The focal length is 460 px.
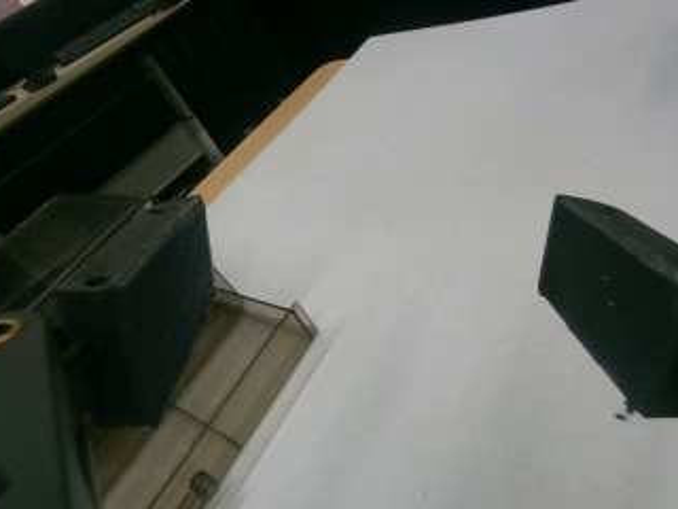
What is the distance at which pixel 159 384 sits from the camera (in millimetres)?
82

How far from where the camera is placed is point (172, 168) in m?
1.624

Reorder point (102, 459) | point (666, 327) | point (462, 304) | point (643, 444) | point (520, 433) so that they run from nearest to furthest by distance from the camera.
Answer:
point (666, 327), point (643, 444), point (520, 433), point (462, 304), point (102, 459)

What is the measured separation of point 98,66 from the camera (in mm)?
1022

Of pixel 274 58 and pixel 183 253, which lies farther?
pixel 274 58

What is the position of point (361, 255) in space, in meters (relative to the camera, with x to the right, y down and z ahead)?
(0.015, 0.001, 0.314)

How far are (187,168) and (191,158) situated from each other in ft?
0.136

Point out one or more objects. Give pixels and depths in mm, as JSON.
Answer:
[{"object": "box", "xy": [232, 359], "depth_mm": 294}]

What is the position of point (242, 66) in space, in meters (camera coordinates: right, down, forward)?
(-0.372, -0.726, 1.789)

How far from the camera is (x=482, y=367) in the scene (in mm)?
220

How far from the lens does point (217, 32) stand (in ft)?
5.545

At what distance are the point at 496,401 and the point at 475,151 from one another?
202 mm

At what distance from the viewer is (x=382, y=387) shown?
0.237m

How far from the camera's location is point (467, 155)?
0.344 m

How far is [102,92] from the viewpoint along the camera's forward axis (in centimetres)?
143.3

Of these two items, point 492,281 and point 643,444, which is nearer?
point 643,444

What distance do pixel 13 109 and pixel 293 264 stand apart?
40.70 inches

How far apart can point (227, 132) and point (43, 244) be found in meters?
1.600
